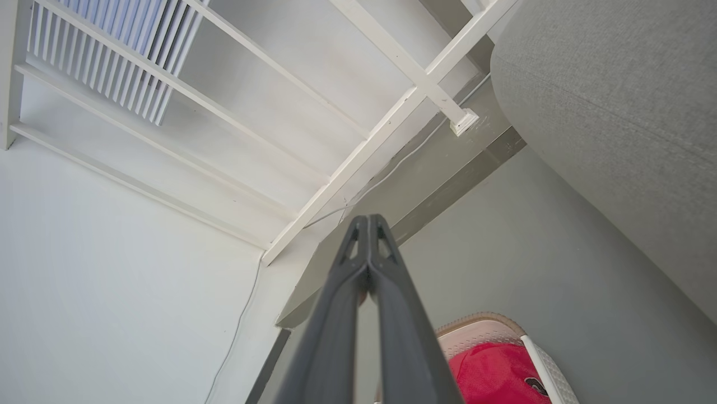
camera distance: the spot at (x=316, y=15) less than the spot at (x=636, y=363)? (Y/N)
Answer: N
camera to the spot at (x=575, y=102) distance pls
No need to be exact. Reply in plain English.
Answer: The depth is 9 inches.
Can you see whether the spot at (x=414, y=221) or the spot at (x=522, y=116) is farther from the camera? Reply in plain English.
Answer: The spot at (x=414, y=221) is further away.
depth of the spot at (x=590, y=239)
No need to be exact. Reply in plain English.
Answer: Around 17 inches.
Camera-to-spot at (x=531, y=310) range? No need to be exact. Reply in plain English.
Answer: Depth: 18 inches.
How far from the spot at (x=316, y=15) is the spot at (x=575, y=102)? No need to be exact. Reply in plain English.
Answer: approx 31 inches
